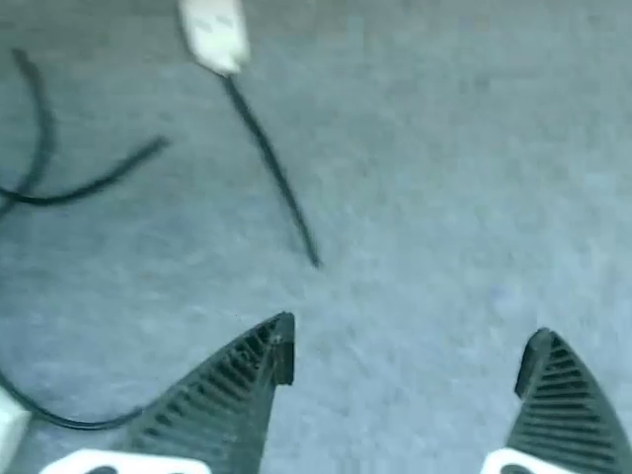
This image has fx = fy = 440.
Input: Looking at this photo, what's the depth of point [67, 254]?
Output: 26.5 cm
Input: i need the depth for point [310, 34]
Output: 27.7 cm
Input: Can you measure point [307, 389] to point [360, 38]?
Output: 21.5 cm
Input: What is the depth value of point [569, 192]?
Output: 26.8 cm
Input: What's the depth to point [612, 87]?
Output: 27.1 cm
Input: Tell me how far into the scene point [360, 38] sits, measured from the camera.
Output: 27.6 cm
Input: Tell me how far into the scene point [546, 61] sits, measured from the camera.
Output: 27.3 cm
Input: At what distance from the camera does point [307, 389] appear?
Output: 25.9 cm
